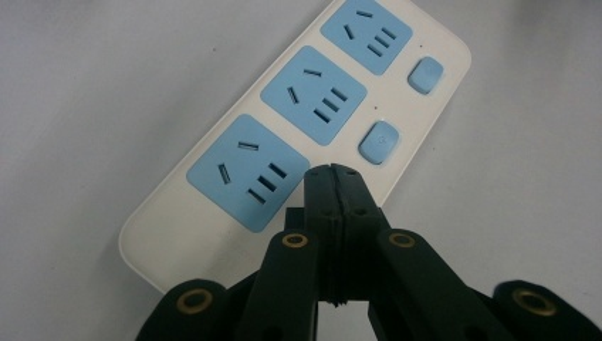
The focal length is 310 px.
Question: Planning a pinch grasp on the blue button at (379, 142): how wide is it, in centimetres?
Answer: 1.2 cm.

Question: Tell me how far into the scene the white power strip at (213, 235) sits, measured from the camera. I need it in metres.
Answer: 0.109 m.

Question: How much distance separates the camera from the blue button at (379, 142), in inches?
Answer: 5.0 in.

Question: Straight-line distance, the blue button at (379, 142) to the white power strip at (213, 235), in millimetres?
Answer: 74 mm.

